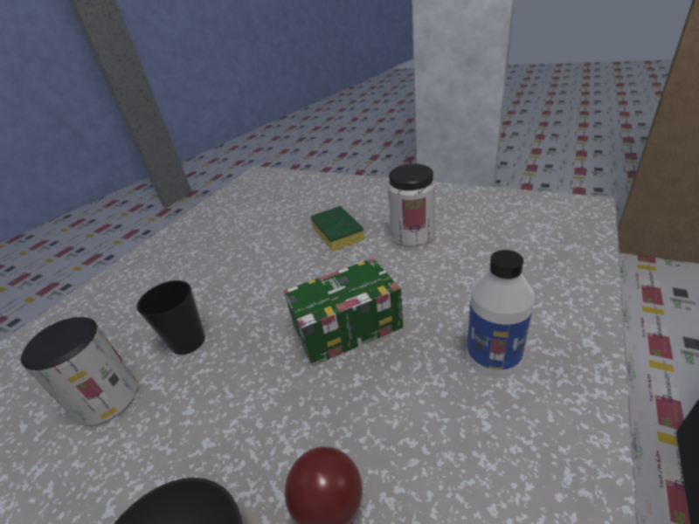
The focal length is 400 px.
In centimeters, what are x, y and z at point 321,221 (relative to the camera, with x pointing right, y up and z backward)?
(-5.1, 7.3, -71.8)

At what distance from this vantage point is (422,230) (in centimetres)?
64.3

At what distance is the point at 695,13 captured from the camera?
106.2cm

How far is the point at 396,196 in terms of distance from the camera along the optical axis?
61.7 cm

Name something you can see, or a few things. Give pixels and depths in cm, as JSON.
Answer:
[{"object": "sponge", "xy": [337, 228], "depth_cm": 69.2}, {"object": "jar", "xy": [411, 204], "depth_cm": 61.3}, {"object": "bottle", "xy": [499, 316], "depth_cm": 39.0}, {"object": "ball", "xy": [323, 487], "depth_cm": 31.3}]

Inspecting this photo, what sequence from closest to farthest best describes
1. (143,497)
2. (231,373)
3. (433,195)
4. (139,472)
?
1. (143,497)
2. (139,472)
3. (231,373)
4. (433,195)

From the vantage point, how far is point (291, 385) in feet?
1.55

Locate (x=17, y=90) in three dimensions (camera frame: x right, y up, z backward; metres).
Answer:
(-1.765, 0.914, -2.115)

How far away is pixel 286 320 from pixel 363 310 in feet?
0.46

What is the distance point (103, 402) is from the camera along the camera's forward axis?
446mm

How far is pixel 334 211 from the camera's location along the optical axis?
741 millimetres

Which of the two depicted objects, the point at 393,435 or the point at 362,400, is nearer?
the point at 393,435

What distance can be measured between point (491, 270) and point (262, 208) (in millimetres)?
573

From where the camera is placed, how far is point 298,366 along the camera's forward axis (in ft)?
1.62

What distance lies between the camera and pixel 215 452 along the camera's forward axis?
41.6cm

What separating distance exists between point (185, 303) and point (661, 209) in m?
1.57

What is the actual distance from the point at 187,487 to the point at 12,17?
2.70 meters

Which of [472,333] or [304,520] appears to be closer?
[304,520]
